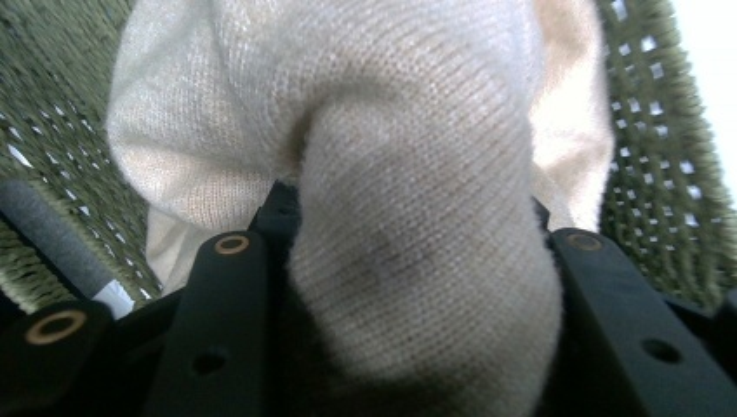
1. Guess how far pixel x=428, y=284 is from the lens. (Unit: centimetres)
Approximately 6.1 cm.
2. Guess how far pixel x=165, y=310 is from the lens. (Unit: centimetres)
Approximately 7.3 cm.
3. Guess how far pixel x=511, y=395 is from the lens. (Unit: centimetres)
Approximately 6.2 cm.
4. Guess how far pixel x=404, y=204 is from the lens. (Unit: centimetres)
Approximately 6.2 cm.
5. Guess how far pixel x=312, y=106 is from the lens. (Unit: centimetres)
Approximately 7.1 cm.
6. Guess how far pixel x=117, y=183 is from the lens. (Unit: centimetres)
Approximately 23.0 cm.
